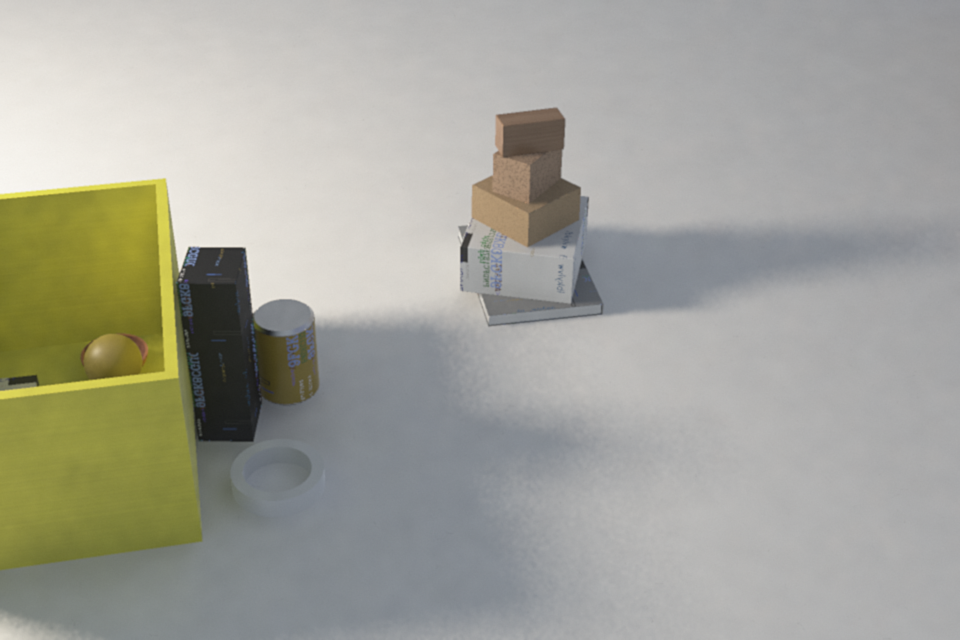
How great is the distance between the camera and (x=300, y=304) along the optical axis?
162.3cm

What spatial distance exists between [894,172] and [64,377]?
1272 millimetres

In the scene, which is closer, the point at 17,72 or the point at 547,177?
the point at 547,177

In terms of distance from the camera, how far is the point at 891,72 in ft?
7.942

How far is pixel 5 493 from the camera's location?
1.361 m

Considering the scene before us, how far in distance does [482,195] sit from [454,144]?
411mm

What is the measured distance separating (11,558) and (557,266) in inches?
29.51

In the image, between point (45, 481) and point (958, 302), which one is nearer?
point (45, 481)

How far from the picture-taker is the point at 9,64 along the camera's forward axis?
2.413 m

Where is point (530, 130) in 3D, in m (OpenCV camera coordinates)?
(0.064, -0.240, 1.732)

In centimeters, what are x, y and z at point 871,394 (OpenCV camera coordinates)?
(47.8, 9.1, 167.0)

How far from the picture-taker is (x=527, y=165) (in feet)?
5.676

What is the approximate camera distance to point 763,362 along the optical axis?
67.76 inches

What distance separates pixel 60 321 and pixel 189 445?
40.5 cm

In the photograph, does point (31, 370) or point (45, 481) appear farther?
point (31, 370)

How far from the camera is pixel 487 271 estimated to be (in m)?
1.787

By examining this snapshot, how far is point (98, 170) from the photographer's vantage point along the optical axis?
210.6 centimetres
